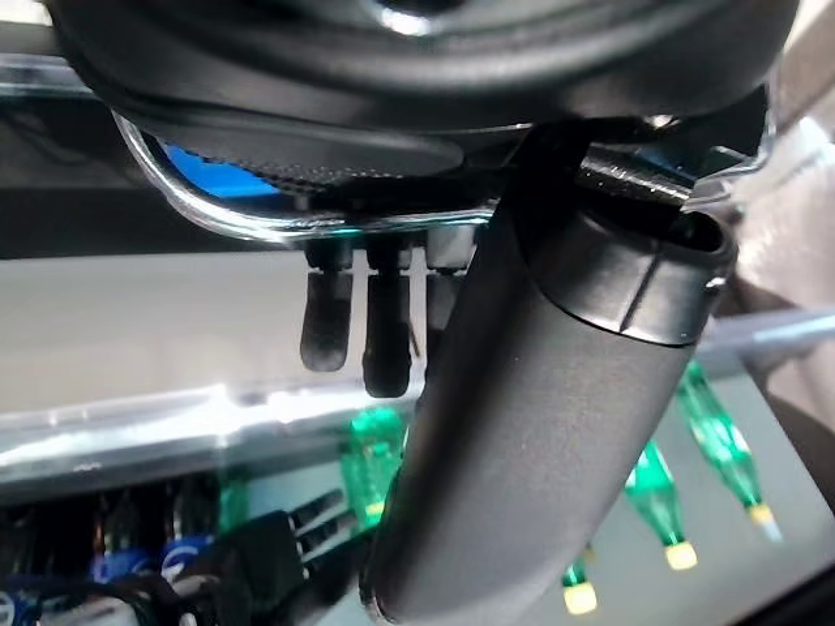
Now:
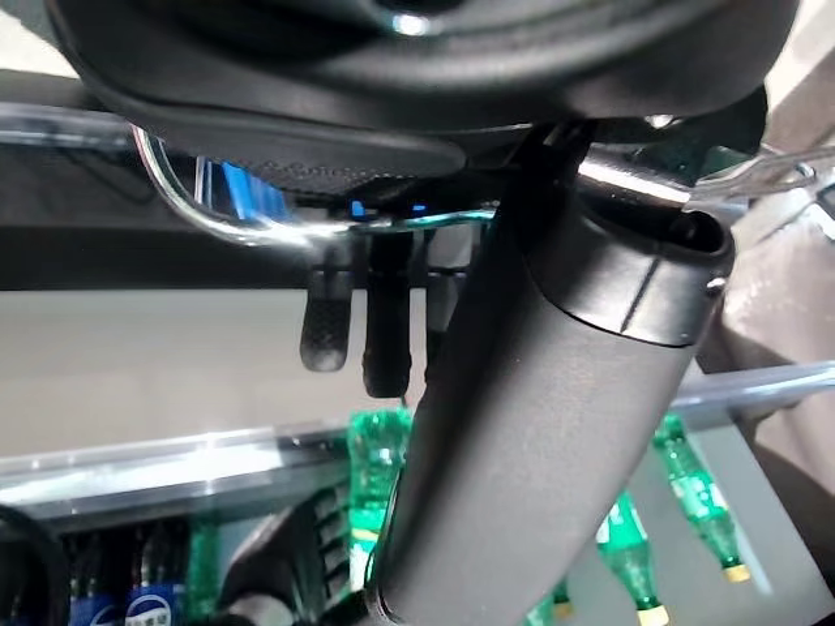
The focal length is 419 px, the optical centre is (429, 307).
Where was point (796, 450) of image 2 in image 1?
[808, 398]
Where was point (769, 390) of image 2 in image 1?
[789, 333]
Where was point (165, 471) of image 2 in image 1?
[193, 422]
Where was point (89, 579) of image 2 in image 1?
[122, 534]
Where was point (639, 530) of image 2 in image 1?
[665, 471]
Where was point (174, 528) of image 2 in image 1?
[204, 484]
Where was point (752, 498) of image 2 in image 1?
[766, 444]
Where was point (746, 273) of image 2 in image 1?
[760, 220]
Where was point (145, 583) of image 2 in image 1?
[178, 536]
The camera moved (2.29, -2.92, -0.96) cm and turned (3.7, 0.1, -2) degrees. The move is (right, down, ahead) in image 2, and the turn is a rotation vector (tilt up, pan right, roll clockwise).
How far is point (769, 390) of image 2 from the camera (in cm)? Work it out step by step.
Same point in image 1: (789, 333)
Lens distortion: small
Without the rotation = (789, 333) rotated by (-3.7, -0.1, 2) degrees = (789, 373)
Parallax in x = 789 − 769 = 20 px
Pixels from centre = 789 − 429 = 360 px
Depth = (focal length × move right − pixels from centre × move ahead) / parallax = (419 × 2.29 − 360 × (-0.96)) / 20 = (959.51 − (-345.6)) / 20 = 1305.11 / 20 = 65.3 cm
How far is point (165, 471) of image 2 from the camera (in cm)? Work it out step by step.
Same point in image 1: (193, 422)
Lens distortion: small
Without the rotation = (193, 422) rotated by (-3.7, -0.1, 2) degrees = (183, 443)
Parallax in y = 443 − 471 = -28 px
Pixels from centre = 443 − 307 = 136 px
Depth = (focal length × move down − pixels from centre × move ahead) / parallax = (419 × (-2.92) − 136 × (-0.96)) / (-28) = (-1223.48 − (-130.56)) / (-28) = -1092.92 / (-28) = 39.0 cm
